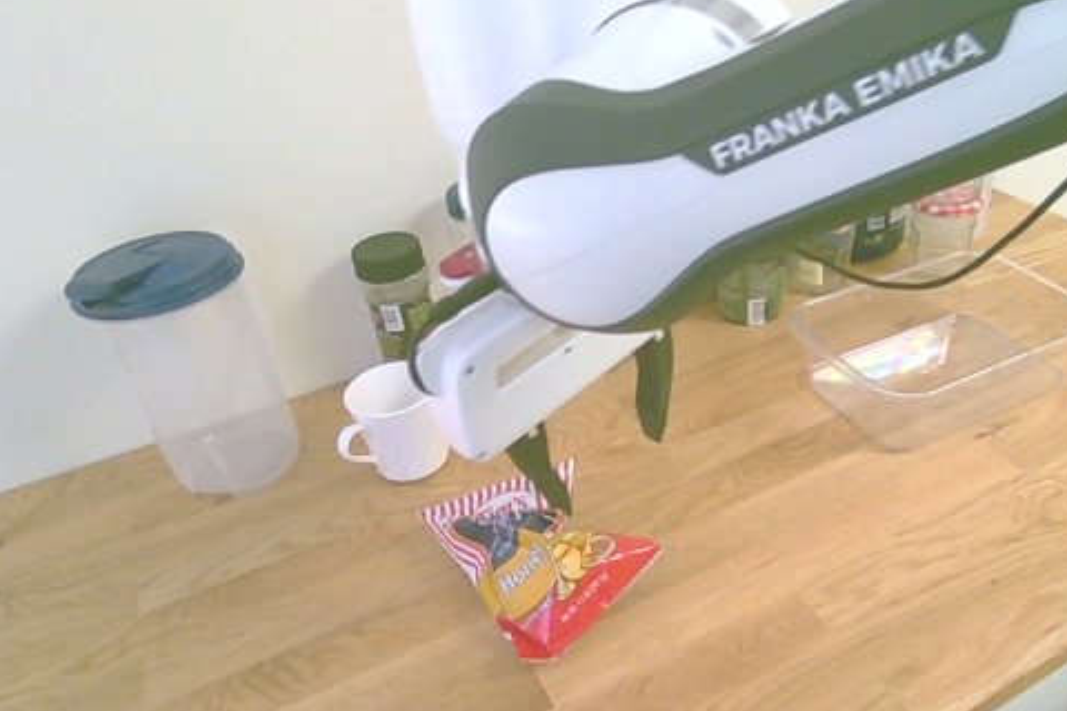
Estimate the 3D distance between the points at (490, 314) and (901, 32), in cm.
27.5
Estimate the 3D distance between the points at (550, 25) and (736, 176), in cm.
14.3
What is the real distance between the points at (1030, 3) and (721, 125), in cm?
8.9
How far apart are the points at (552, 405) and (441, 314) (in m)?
0.094
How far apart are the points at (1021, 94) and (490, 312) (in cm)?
29.1
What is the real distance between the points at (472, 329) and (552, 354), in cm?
5.2
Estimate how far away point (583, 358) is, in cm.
50.9
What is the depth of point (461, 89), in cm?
38.8
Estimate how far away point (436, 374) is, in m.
0.453
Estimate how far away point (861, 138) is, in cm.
25.9
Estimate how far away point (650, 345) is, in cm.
56.2
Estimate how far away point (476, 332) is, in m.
0.453
